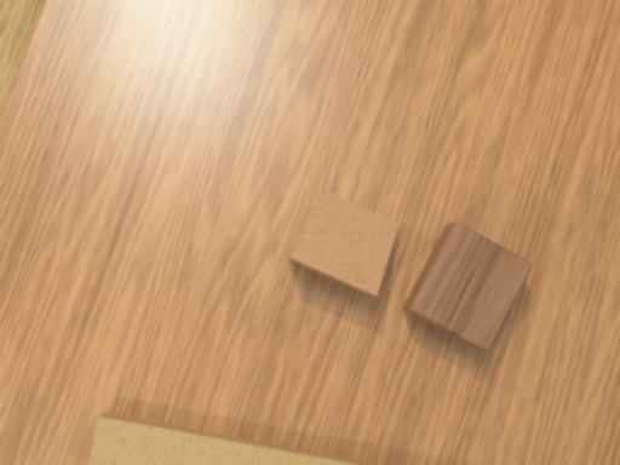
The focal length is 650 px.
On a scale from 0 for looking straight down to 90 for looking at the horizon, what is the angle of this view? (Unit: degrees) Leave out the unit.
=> 6
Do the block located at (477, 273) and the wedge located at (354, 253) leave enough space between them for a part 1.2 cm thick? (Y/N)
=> Y.
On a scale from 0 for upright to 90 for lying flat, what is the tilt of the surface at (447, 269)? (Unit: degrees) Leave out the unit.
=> 90
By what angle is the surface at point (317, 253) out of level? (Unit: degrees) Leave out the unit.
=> 32
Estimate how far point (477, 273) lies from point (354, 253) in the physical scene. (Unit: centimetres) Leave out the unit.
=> 7.0
